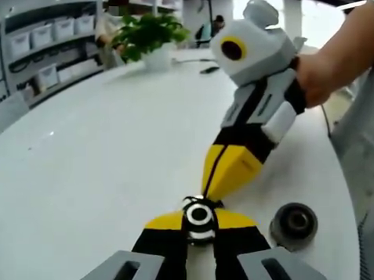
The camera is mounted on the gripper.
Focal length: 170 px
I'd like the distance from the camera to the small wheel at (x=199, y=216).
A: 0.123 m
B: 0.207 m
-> A
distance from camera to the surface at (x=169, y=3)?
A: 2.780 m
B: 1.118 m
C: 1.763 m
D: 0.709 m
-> A
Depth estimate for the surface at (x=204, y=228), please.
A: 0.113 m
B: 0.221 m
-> A
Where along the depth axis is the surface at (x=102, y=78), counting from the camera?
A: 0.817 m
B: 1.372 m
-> A
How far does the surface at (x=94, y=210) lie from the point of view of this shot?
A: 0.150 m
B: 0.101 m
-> A
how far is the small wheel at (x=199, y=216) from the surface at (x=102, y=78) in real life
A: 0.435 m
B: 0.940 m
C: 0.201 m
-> B
